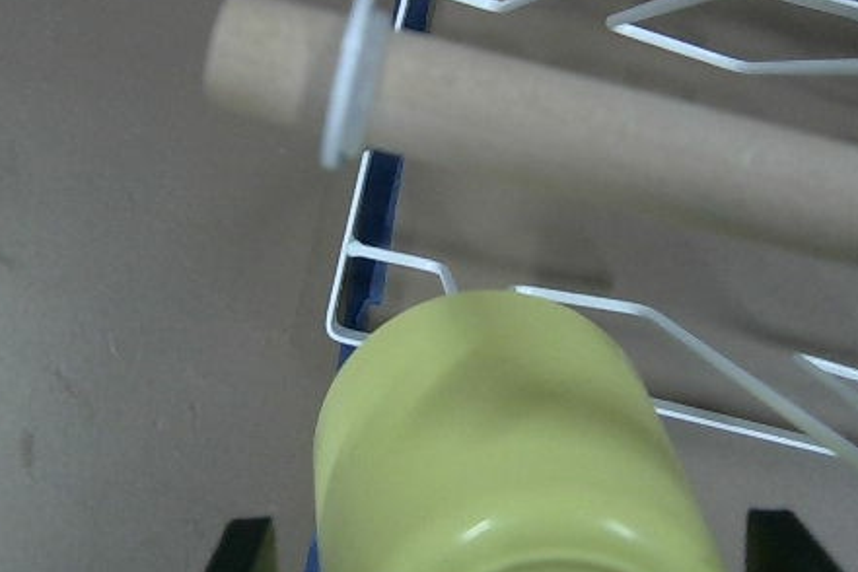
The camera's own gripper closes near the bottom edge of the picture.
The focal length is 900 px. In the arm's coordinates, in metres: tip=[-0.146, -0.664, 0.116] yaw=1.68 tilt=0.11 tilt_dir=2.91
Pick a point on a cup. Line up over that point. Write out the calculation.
Cup: at (514, 475)
Where the gripper would land: (506, 545)
Gap right in the picture ≈ -0.002 m
Gap up in the picture ≈ 0.023 m
Picture right, in the arm's axes = (cos(yaw), sin(yaw)) = (cos(1.68), sin(1.68)) = (-0.109, 0.994)
Picture up, in the arm's axes = (-sin(yaw), cos(yaw)) = (-0.994, -0.109)
Move = gap right × picture right + gap up × picture up = -0.002 × (-0.109, 0.994) + 0.023 × (-0.994, -0.109) = (-0.023, -0.004) m
Goal = tip + move = (-0.146, -0.664) + (-0.023, -0.004) = (-0.169, -0.668) m
Length of the move = √((-0.023)² + (-0.004)²) = 0.023 m
Already lined up (within 0.02 m)? 0.023 ≥ 0.02, so no
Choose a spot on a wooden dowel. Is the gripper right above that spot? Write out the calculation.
Wooden dowel: at (689, 162)
Where the gripper would land: (506, 545)
Gap right in the picture ≈ 0.014 m
Gap up in the picture ≈ 0.064 m
Picture right, in the arm's axes = (cos(yaw), sin(yaw)) = (cos(1.68), sin(1.68)) = (-0.109, 0.994)
Picture up, in the arm's axes = (-sin(yaw), cos(yaw)) = (-0.994, -0.109)
Move = gap right × picture right + gap up × picture up = 0.014 × (-0.109, 0.994) + 0.064 × (-0.994, -0.109) = (-0.065, 0.007) m
Goal = tip + move = (-0.146, -0.664) + (-0.065, 0.007) = (-0.211, -0.657) m
Length of the move = √((-0.065)² + 0.007²) = 0.065 m
Lined up (within 0.02 m)? 0.065 ≥ 0.02, so no
